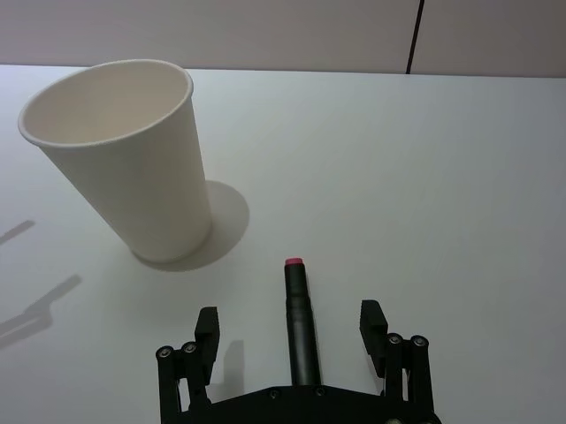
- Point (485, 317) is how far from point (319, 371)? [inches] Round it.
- 4 inches
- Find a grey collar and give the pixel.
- I can't find the grey collar in this picture.
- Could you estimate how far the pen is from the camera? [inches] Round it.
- 8 inches
